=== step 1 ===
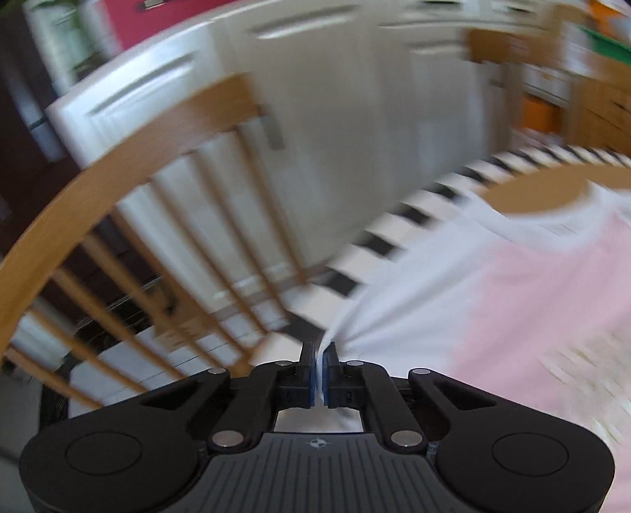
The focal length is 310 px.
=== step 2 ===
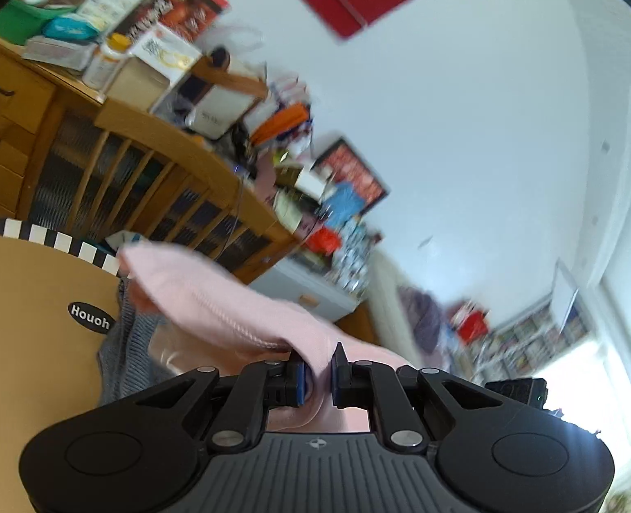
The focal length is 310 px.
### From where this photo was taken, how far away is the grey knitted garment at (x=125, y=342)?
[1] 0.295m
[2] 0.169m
[1] 0.295m

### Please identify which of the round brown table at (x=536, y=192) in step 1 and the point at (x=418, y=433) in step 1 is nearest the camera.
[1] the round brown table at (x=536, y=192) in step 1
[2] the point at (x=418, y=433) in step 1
[2] the point at (x=418, y=433) in step 1

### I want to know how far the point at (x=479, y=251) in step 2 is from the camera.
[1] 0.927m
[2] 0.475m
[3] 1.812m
[3] 1.812m

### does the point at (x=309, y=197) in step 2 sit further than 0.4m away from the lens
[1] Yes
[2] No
[1] Yes

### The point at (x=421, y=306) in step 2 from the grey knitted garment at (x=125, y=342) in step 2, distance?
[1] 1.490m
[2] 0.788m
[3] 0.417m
[1] 1.490m

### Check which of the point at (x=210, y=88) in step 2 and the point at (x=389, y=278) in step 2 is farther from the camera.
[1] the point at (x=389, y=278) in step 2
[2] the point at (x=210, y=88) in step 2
[1] the point at (x=389, y=278) in step 2

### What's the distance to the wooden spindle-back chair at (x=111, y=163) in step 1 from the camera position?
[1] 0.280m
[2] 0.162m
[1] 0.280m

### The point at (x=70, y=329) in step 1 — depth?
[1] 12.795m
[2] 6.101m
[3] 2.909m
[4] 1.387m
[4] 1.387m

